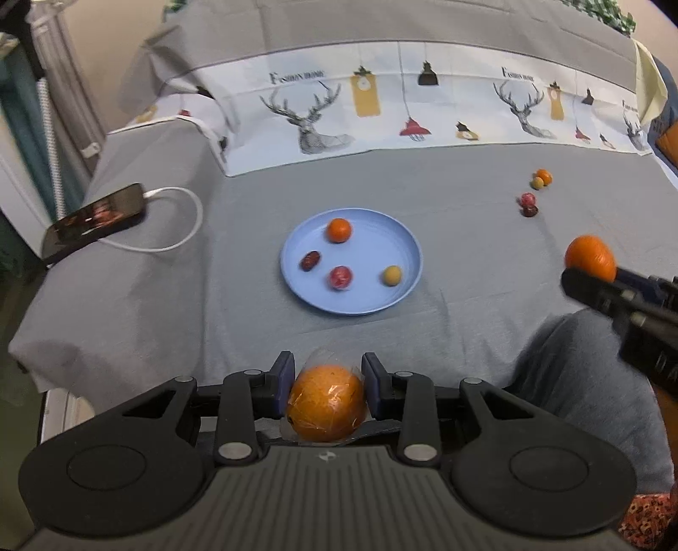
distance from camera to pixel 198,152?

I'd estimate 49.4 cm.

Compare the depth of pixel 585,232 and pixel 455,108; which is closer to the camera?

Pixel 585,232, by the look of it.

What's the camera's distance to pixel 134,274?

29.6 cm or so.

how far apart pixel 405,363 and pixel 134,274

roughly 33.1 cm

Distance of pixel 585,232 relative to pixel 455,108?

The distance is about 45.5 cm.

In this picture, how far from the camera is pixel 447,190?

55.7 cm from the camera.

